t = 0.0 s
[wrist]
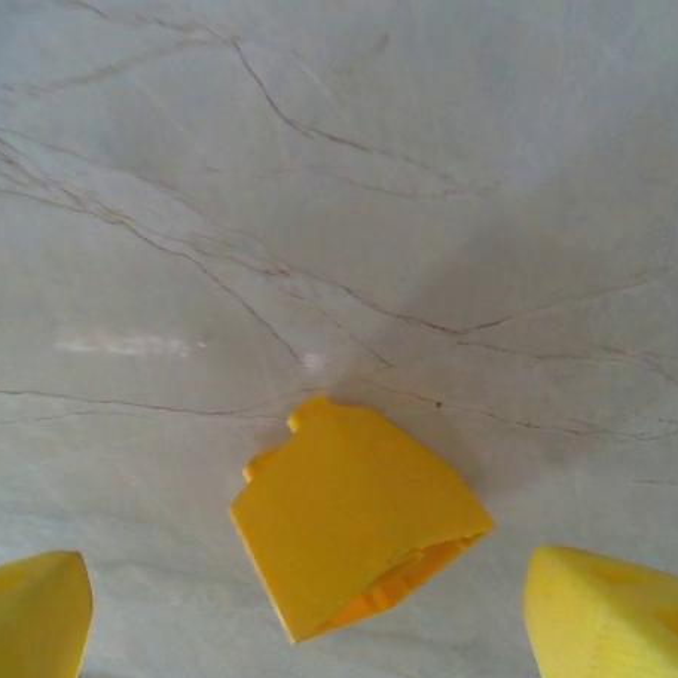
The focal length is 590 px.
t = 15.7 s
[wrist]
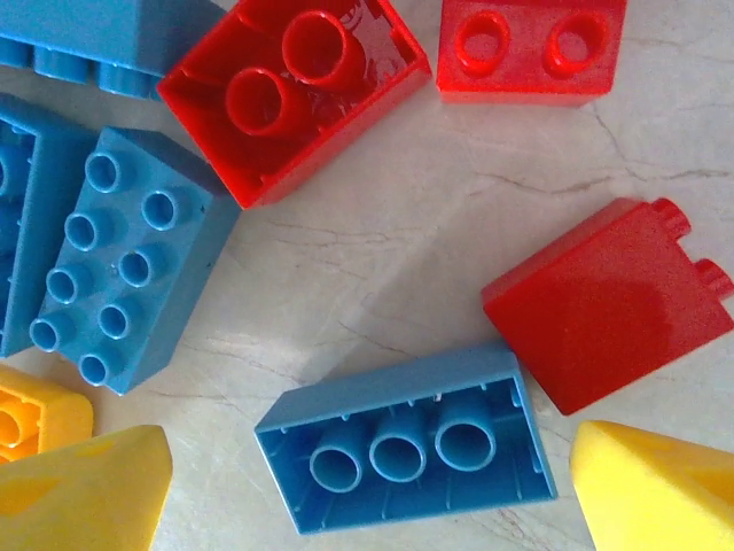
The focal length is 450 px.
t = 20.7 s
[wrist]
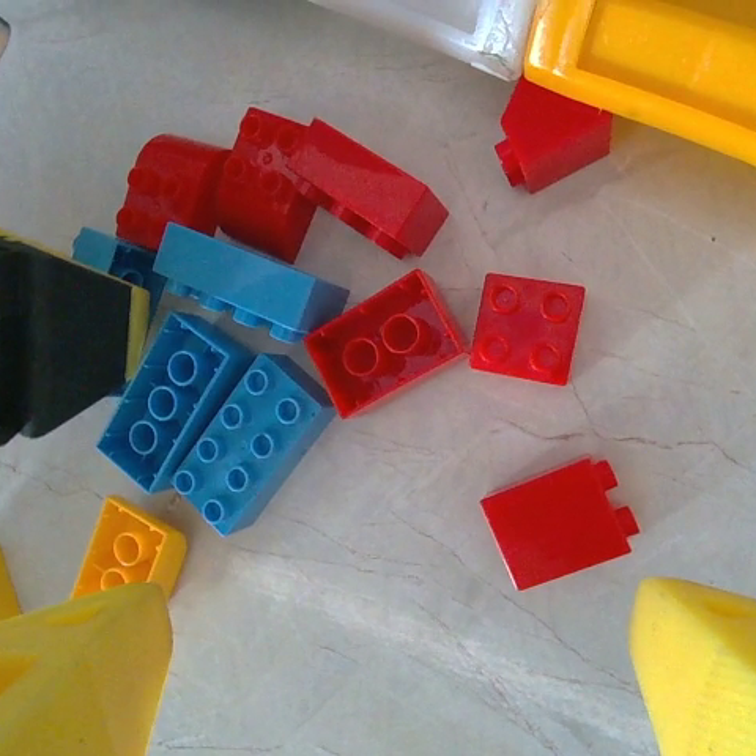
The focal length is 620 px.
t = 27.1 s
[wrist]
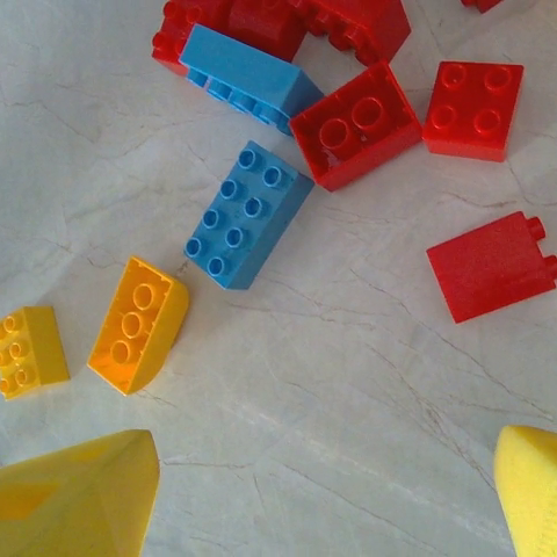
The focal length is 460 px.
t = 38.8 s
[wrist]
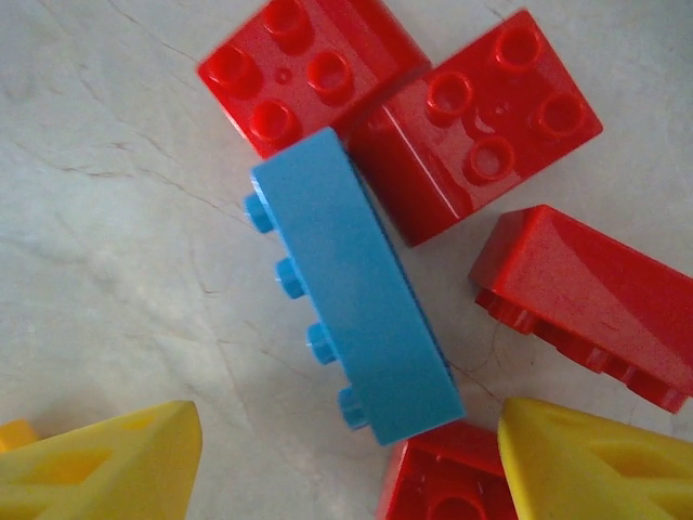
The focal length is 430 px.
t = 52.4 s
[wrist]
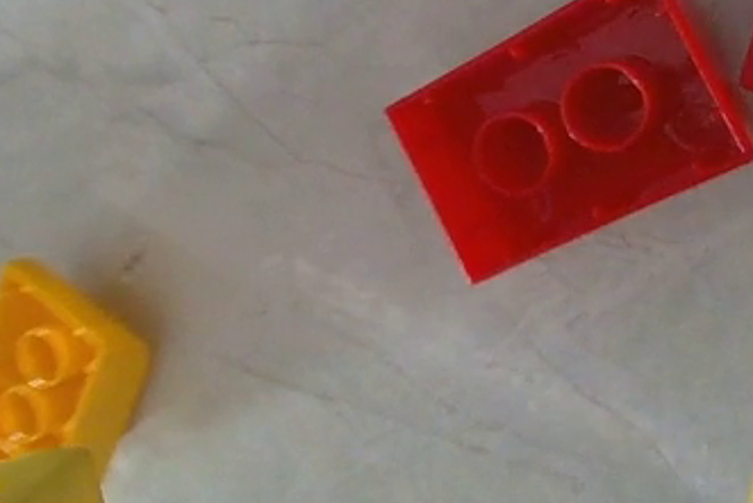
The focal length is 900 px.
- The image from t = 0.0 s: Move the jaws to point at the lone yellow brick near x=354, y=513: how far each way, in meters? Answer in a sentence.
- In the plane at right angles to the fingers, the tool must move to align with the lone yellow brick near x=354, y=513 by 0.008 m right and 0.006 m up.
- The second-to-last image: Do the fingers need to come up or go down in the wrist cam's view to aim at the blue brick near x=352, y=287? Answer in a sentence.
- In the camera picture, the vertical way to aim at the blue brick near x=352, y=287 is up.
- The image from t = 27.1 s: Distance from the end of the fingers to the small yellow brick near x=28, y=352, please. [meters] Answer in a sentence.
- From the fingertips, the distance to the small yellow brick near x=28, y=352 comes to 0.236 m.
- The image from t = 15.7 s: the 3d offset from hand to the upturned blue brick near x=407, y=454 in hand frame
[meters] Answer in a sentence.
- To touch the upturned blue brick near x=407, y=454, the robot must shift its gripper 0.009 m right, 0.013 m down and 0.010 m forward.
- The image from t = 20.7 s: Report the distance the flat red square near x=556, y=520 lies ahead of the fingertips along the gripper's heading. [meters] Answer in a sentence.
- For the fingertips to be even with the flat red square near x=556, y=520, the arm must advance 0.089 m.
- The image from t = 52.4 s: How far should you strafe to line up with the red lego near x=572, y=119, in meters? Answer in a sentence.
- In the left-right direction, the red lego near x=572, y=119 is displaced from the claw by 0.022 m right.
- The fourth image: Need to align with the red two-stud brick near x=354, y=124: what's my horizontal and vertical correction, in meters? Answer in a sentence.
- The planar move that aligns the end effector with the red two-stud brick near x=354, y=124 is 0.014 m right and 0.047 m up.
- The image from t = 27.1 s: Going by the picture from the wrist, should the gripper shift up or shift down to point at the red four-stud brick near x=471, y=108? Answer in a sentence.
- Going by the hand-eye camera, the hand must shift toward the red four-stud brick near x=471, y=108 up.
